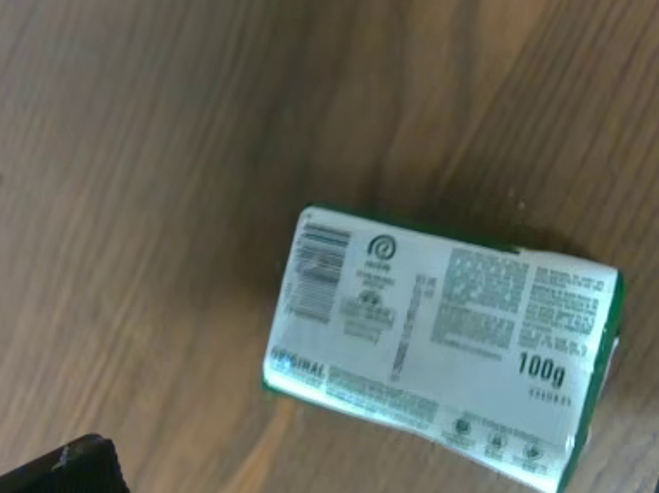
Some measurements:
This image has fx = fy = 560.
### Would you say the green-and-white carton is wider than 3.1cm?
yes

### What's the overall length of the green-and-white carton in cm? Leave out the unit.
8.7

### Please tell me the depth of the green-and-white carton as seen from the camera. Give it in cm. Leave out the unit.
13.9

